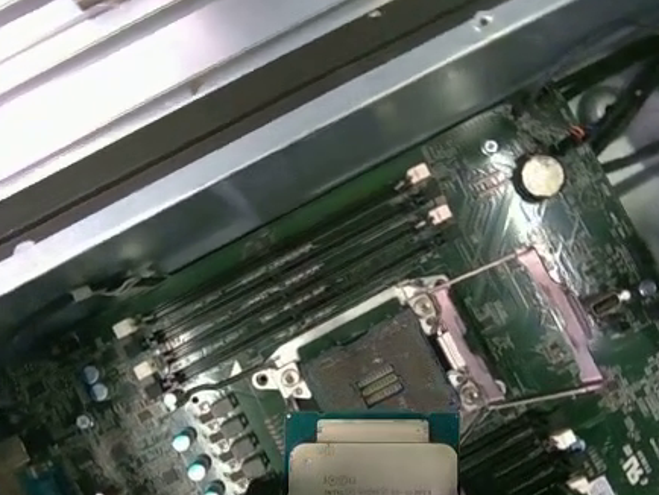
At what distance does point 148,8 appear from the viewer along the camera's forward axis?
1.035ft

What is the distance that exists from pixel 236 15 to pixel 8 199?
0.213 m

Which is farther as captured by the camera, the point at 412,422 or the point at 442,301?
the point at 442,301

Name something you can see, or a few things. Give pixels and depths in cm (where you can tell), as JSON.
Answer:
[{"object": "socket", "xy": [377, 365], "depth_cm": 27.9}, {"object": "plate", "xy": [562, 315]}]

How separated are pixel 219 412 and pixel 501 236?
0.156m

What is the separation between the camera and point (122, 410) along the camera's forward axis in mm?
279

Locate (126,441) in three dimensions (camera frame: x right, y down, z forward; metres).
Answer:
(-0.095, 0.091, 0.278)

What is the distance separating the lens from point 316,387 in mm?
277

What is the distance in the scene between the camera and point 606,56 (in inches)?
12.12

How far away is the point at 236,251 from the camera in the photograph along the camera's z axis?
11.18 inches

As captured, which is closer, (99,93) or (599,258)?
(599,258)

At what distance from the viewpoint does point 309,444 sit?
0.145m

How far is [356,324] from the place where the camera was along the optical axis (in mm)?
281

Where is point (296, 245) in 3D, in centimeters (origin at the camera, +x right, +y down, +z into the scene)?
(-1.5, -0.1, 28.3)

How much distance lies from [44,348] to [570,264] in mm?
252

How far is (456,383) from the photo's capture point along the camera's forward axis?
0.278m

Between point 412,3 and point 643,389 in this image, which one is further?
point 643,389

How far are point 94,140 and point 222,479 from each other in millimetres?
179
